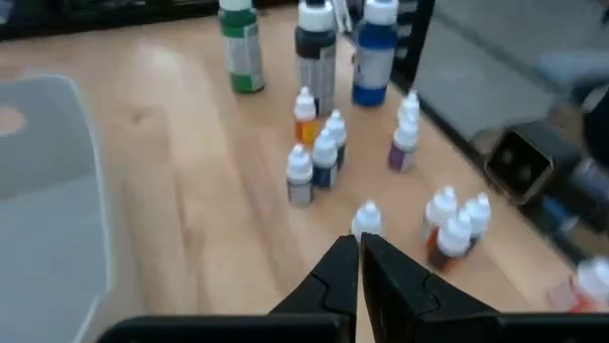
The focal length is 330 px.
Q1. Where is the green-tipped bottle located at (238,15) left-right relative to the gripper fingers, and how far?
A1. Left: 0.085m

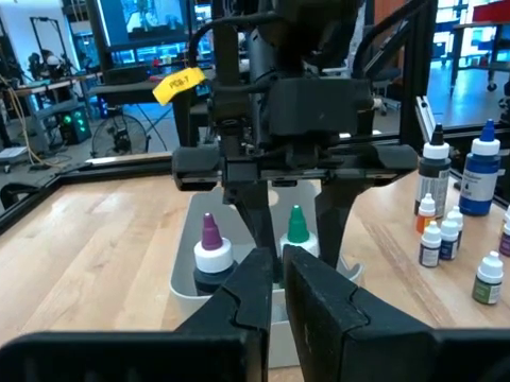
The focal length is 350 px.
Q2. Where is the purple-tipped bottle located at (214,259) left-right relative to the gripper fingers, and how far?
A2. Left: 0.030m

